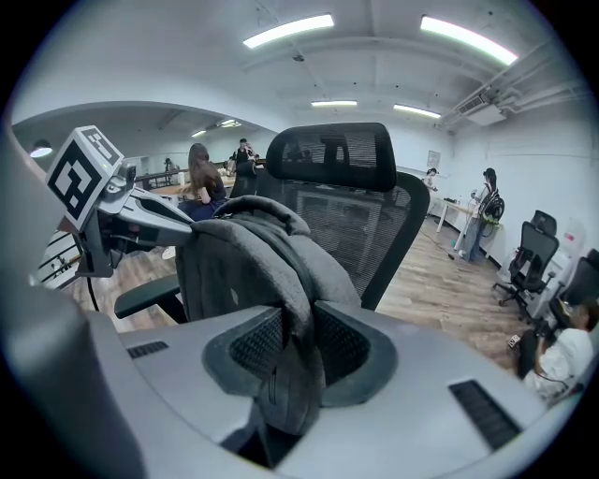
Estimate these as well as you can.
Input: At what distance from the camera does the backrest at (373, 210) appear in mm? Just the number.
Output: 326
